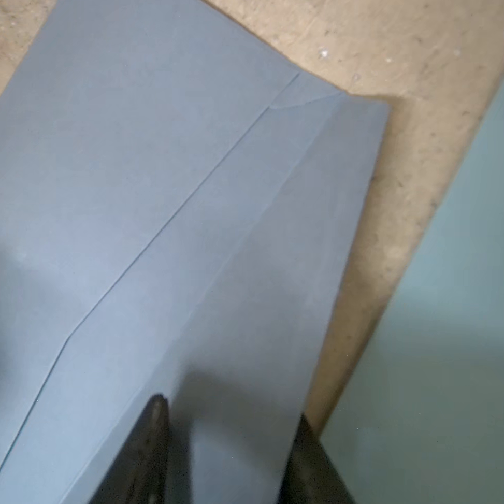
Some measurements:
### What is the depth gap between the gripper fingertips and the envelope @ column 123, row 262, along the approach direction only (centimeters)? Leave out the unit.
3.2

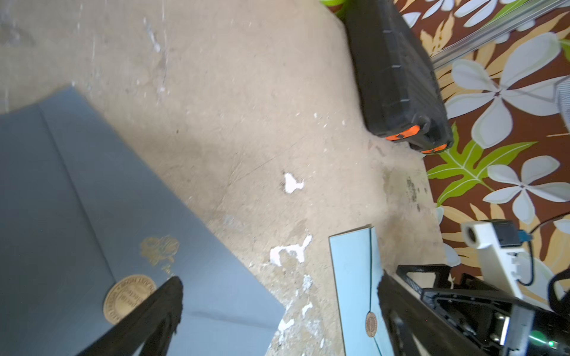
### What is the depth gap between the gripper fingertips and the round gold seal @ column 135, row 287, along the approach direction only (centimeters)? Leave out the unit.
1.7

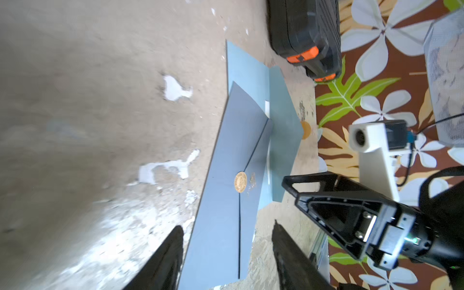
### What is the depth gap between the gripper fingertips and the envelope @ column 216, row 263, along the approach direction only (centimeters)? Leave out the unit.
4.5

